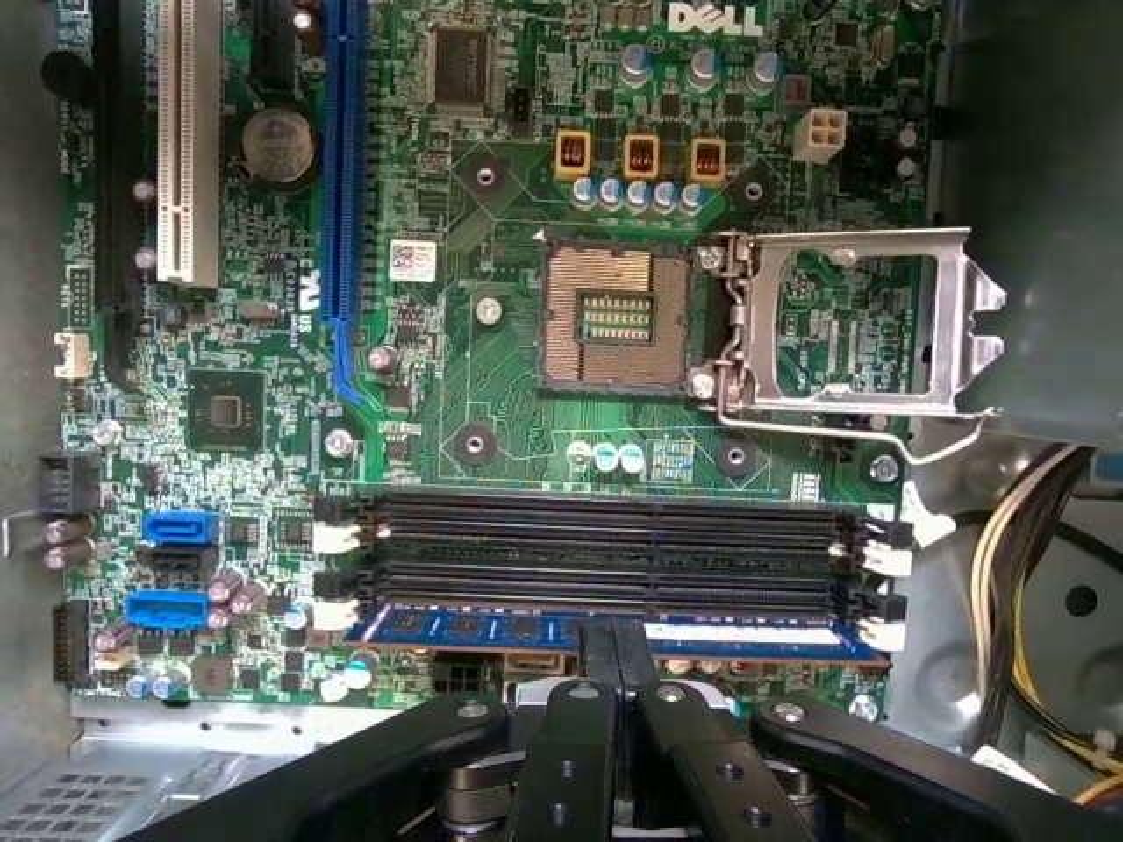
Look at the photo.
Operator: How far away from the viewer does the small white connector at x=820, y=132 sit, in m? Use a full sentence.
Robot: From the viewpoint of this photo, the small white connector at x=820, y=132 is 0.182 meters away.
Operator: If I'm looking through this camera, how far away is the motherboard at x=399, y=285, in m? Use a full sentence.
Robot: The distance between the lens and the motherboard at x=399, y=285 is 0.197 meters.
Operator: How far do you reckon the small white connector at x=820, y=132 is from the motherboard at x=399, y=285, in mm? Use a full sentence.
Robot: Going straight from the small white connector at x=820, y=132 to the motherboard at x=399, y=285 covers 122 millimeters.
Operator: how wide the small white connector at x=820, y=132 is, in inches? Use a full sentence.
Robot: From the image, the width of the small white connector at x=820, y=132 is estimated at 0.5 inches.
